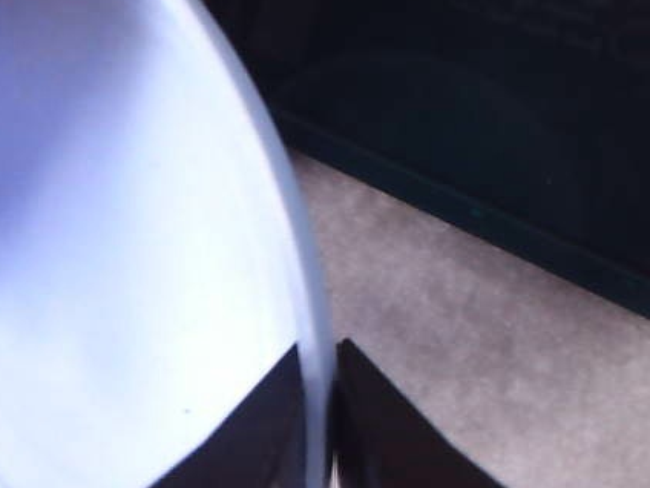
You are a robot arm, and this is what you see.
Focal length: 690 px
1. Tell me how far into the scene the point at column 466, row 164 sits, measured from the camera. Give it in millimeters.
about 226 mm
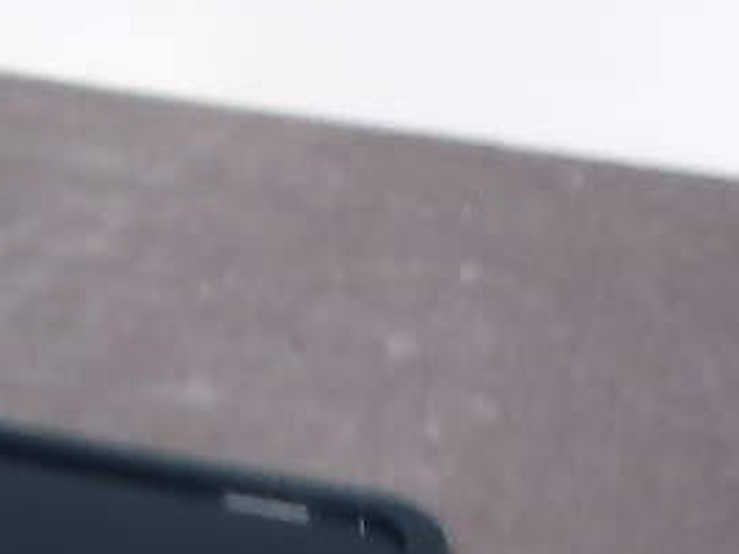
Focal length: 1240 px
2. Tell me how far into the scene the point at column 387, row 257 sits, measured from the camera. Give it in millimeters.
about 571 mm
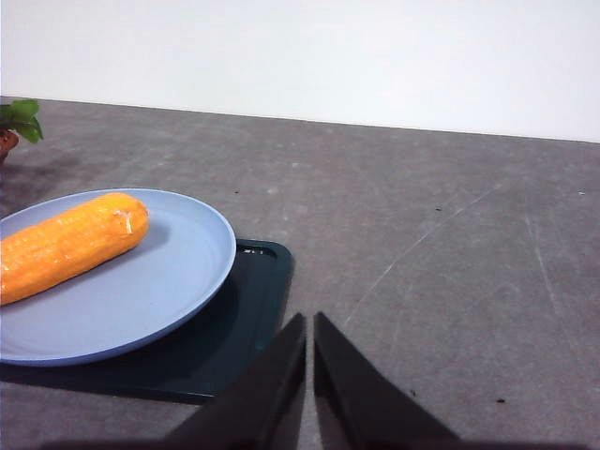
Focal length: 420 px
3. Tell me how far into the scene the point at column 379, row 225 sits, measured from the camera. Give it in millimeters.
about 428 mm
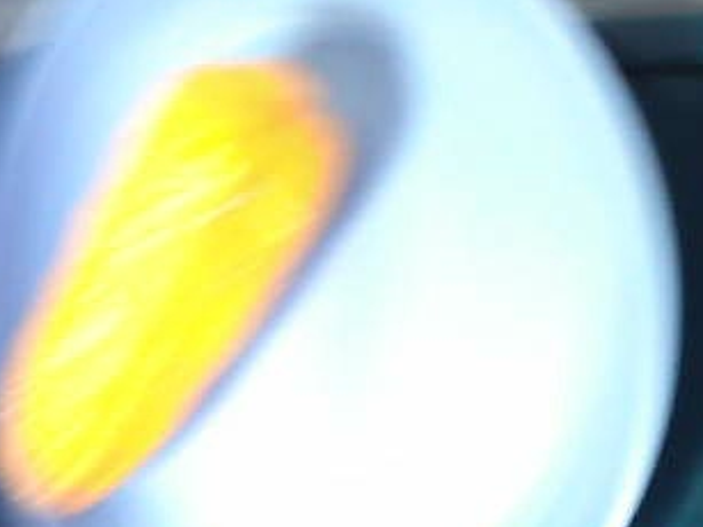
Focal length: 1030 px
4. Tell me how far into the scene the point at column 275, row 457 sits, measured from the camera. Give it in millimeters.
about 259 mm
